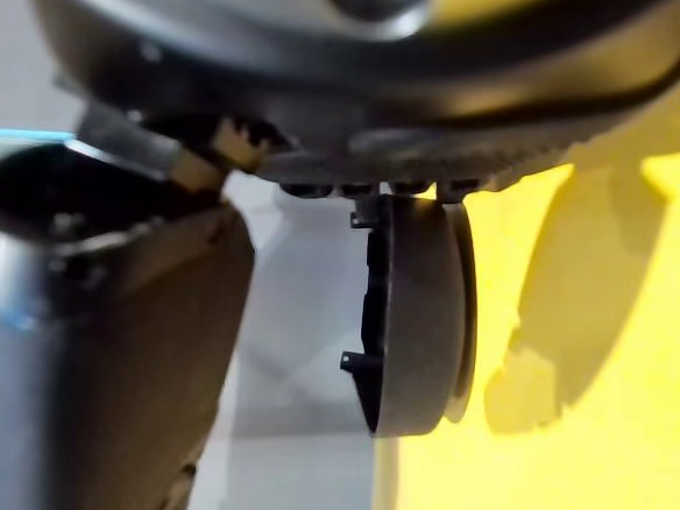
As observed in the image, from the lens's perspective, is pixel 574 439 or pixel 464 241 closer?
pixel 574 439

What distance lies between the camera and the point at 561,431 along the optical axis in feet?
0.33

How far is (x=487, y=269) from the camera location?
14.3cm

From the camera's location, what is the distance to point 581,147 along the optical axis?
9.7 cm

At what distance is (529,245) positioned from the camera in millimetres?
119

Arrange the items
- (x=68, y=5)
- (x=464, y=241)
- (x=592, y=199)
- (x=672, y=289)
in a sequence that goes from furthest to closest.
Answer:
(x=464, y=241)
(x=592, y=199)
(x=672, y=289)
(x=68, y=5)

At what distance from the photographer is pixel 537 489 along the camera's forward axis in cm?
10.8

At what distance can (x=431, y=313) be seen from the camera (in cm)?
14.1

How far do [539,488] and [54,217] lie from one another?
0.14 meters

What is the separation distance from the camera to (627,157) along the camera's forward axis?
3.25 inches

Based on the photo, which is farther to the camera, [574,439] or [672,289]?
[574,439]

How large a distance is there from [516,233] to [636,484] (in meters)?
0.08

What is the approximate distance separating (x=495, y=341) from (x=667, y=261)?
0.237ft

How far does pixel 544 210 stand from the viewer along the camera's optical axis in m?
0.11

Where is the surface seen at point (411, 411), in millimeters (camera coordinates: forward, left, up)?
(150, -31, -68)

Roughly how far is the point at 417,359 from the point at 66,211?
0.412 ft

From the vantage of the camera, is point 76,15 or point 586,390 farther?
point 586,390

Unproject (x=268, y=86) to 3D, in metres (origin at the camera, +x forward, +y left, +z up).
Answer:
(0.051, 0.010, 0.024)

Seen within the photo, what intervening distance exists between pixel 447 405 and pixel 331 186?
0.11m

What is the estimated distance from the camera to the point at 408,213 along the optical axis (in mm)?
145

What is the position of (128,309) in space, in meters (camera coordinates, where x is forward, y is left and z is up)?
(0.046, 0.027, -0.007)

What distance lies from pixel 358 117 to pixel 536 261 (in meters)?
0.09

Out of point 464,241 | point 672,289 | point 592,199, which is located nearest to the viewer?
point 672,289
